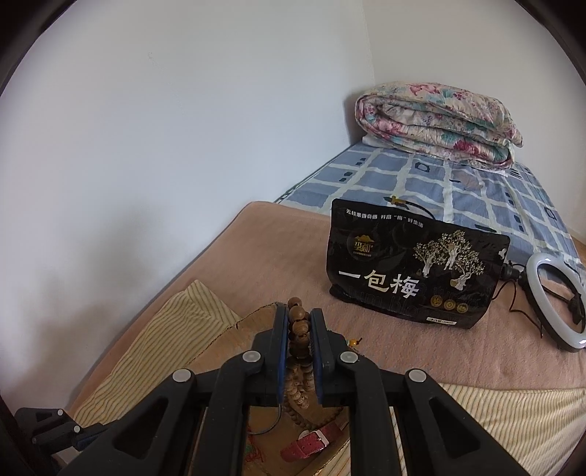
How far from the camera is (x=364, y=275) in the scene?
0.954 feet

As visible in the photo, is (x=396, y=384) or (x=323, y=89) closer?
(x=396, y=384)

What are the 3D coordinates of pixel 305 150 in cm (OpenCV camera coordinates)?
(3.4, -34.0, 68.4)

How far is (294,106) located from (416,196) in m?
0.439

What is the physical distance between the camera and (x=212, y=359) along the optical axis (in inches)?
9.36

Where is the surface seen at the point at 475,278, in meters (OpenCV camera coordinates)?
(0.221, 0.029, 0.211)

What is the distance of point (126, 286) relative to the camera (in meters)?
0.342

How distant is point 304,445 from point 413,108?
1025 mm

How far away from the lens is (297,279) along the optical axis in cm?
37.8

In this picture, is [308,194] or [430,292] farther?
[308,194]

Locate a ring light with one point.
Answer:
[553,300]

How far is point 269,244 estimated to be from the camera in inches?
17.92

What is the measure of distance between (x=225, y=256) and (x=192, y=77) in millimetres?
381

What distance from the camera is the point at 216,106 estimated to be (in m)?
0.380

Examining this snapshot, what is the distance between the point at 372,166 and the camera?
721 millimetres

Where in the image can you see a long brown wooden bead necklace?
(297, 322)

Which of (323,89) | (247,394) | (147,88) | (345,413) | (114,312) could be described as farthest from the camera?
(323,89)

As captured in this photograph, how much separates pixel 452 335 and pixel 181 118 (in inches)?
23.00

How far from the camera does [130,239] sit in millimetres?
331
